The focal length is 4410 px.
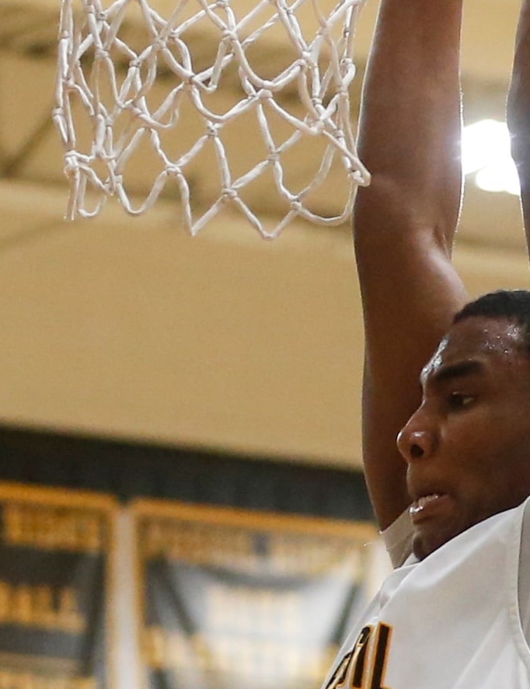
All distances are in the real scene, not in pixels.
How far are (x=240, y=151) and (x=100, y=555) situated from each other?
1.61 metres

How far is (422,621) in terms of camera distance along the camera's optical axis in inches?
190

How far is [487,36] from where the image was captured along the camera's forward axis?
1306 centimetres

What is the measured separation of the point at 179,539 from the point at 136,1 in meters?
10.9

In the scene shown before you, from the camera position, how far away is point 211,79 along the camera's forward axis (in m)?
5.67

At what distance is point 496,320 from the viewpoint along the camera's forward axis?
519cm

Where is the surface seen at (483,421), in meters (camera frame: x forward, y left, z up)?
(5.08, -0.25, -0.09)

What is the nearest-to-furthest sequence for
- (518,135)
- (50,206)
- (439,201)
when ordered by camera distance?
(518,135)
(439,201)
(50,206)

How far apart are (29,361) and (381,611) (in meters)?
12.0

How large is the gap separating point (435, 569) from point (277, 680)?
38.5ft

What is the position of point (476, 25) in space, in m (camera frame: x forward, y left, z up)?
(12.97, -0.62, 0.94)

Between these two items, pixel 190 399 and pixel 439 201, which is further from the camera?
pixel 190 399

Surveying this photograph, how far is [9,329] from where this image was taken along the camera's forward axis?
16845mm

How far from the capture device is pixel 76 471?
16.6 m

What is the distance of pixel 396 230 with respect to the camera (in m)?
5.85

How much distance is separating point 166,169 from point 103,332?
11.6 meters

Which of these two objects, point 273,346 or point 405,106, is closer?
point 405,106

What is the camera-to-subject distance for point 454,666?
15.6 ft

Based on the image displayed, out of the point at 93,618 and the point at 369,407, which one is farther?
the point at 93,618

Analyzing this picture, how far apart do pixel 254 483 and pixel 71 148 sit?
37.5ft

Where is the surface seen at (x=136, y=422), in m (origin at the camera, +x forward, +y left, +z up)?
(17.03, 0.50, -0.30)

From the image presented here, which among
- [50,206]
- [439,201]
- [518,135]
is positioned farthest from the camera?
[50,206]

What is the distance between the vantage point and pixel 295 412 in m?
17.6
